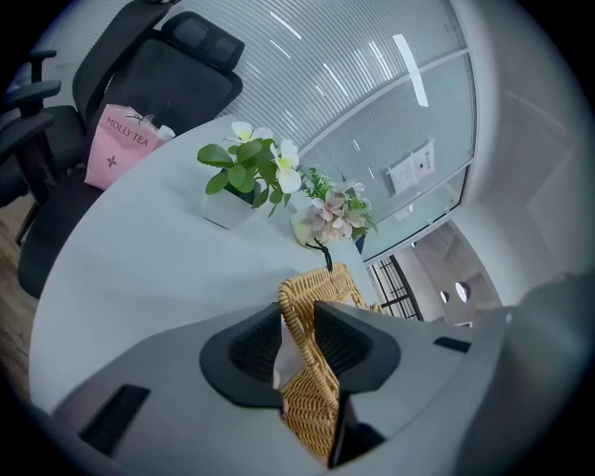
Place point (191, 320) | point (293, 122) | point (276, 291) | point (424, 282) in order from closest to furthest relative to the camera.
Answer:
1. point (191, 320)
2. point (276, 291)
3. point (293, 122)
4. point (424, 282)

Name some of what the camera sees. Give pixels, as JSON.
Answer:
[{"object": "wicker basket", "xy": [311, 400]}]

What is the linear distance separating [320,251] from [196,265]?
1.104 ft

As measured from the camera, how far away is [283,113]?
22.57 inches

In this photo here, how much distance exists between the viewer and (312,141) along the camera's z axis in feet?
2.294

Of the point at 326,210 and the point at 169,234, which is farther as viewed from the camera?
the point at 326,210

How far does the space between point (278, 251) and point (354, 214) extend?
166mm

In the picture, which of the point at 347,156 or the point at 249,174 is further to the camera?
the point at 347,156

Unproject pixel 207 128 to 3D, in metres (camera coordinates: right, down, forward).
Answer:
(-0.250, -0.301, 0.299)

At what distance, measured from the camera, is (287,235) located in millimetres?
329

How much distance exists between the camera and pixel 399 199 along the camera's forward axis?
3.764 feet

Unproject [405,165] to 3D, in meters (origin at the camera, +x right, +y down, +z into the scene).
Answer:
(0.849, -0.542, 0.866)

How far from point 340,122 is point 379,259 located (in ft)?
6.980

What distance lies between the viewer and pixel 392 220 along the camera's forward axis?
57.16 inches

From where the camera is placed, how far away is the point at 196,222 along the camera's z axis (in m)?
0.168

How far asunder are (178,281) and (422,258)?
6.131 meters

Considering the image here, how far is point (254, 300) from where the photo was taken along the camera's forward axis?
177 millimetres

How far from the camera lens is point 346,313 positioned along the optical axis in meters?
0.085
